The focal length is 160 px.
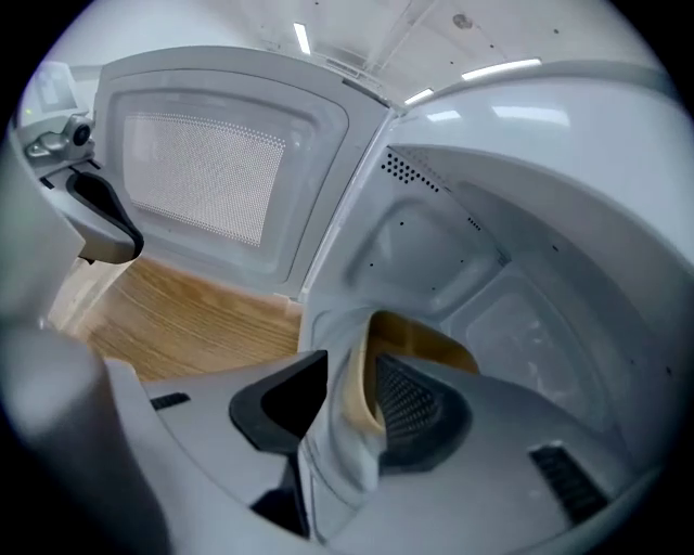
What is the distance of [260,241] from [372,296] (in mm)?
161

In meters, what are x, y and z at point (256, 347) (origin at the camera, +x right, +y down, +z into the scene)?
(-0.119, 0.092, 0.174)

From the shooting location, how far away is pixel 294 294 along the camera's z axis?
0.697 feet

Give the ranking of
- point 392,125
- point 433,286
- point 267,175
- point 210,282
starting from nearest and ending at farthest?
point 392,125 → point 267,175 → point 210,282 → point 433,286

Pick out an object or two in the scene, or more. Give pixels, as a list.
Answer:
- container (418, 341)

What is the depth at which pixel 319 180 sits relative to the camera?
0.13 m

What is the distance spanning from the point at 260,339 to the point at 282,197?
0.17 m

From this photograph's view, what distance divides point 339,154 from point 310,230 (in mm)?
74

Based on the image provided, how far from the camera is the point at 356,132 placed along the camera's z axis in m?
0.10

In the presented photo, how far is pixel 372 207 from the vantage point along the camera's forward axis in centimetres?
13.8

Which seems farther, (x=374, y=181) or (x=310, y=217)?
(x=310, y=217)

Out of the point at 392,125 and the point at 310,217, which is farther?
the point at 310,217

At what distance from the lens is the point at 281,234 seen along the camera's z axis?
0.16 metres

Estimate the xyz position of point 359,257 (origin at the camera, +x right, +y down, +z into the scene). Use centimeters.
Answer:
(0.8, -1.7, 18.1)

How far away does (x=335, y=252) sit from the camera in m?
0.17

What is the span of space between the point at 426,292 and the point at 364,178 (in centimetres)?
20.2

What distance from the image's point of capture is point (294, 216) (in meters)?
0.15

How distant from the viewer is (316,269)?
0.600 ft
